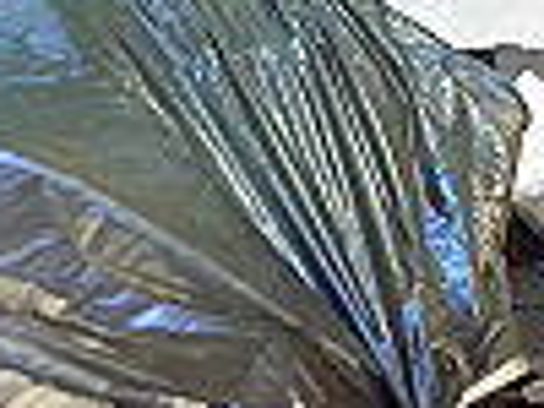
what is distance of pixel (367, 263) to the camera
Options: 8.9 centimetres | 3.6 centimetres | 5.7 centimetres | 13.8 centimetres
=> 13.8 centimetres
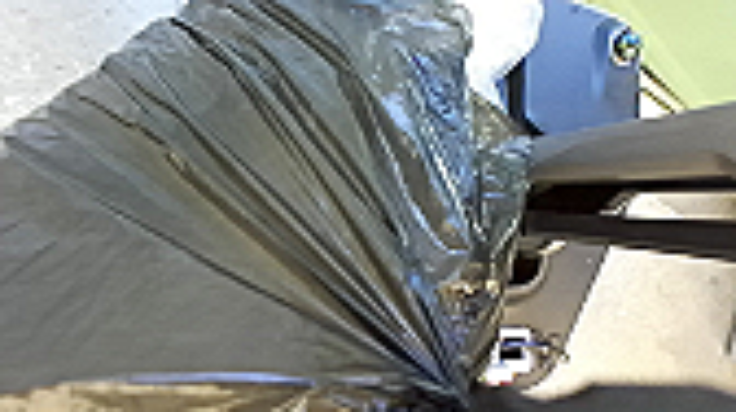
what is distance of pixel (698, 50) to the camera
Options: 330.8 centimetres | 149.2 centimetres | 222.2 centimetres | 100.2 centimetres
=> 100.2 centimetres
